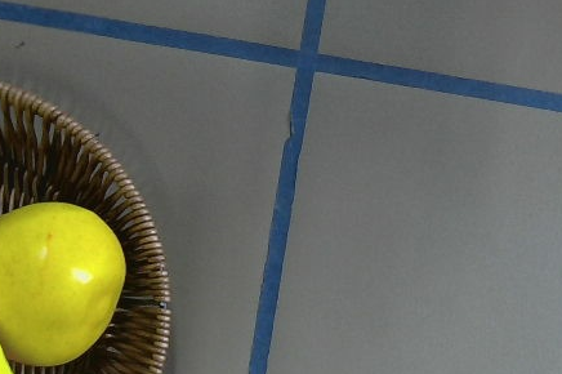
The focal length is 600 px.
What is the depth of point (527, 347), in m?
0.344
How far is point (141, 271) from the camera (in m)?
0.302
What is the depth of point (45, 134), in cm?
30.0
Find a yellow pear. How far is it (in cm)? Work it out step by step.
Location: (50, 266)
Edge pixels: (32, 204), (75, 356)
Span in pixels = √((75 - 32)² + (356 - 204)²) = 158 px
Real span ≈ 7.3 cm
Distance = focal length × real span / span in pixels = 600 × 7.3 / 158 = 27.7 cm
